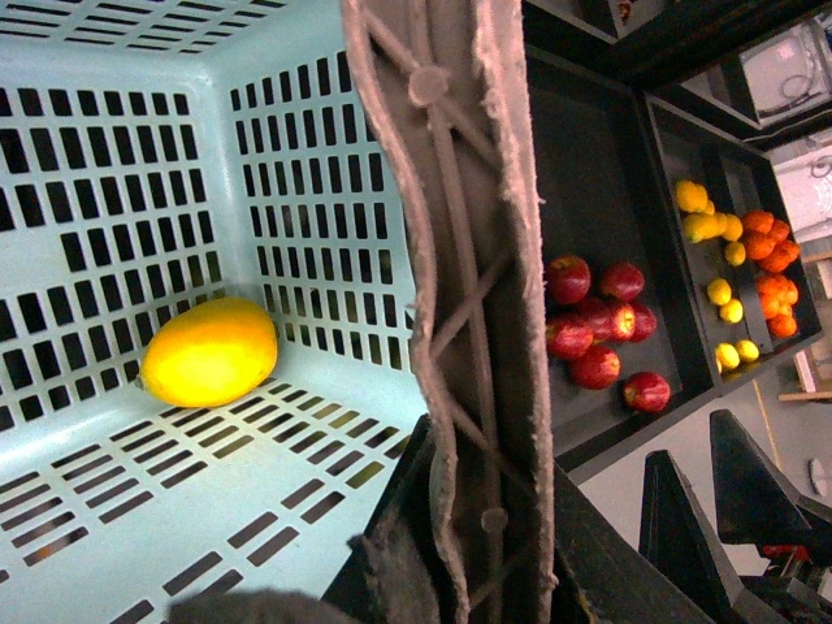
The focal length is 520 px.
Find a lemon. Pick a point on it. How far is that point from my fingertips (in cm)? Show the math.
Where the fingertips would meet: pixel (468, 412), depth ≈ 10.2 cm
Lemon: pixel (212, 354), depth ≈ 28.7 cm
Ahead = object depth - fingertip depth = 28.7 - 10.2 = 18.5 cm
Right of the fingertips ≈ -12.3 cm
Down from the fingertips ≈ 0.1 cm
Straight-line distance = √(ahead² + right² + down²) = √(18.5² + (-12.3)² + 0.1²) = 22.2 cm
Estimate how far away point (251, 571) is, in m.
0.21
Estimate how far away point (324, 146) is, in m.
0.28
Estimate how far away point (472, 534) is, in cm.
6.8
